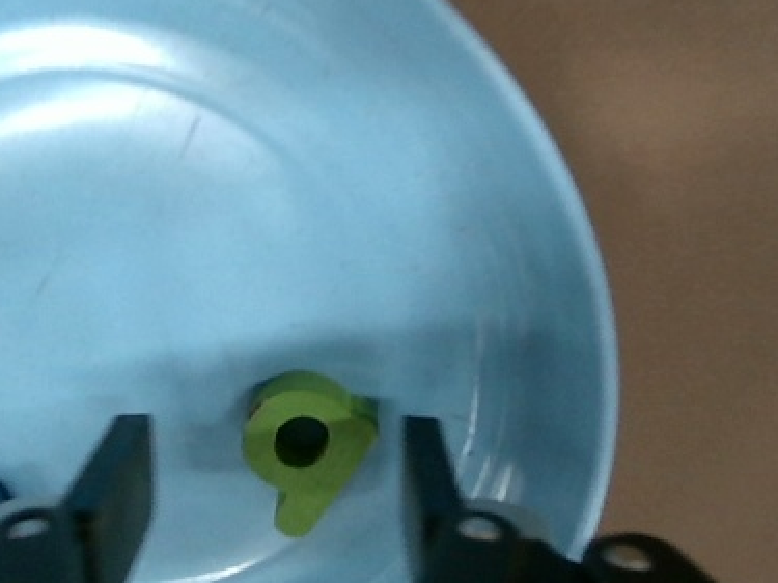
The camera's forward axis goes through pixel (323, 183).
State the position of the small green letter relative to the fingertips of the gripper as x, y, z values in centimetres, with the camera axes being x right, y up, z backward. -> [0.7, 0.8, 0.0]
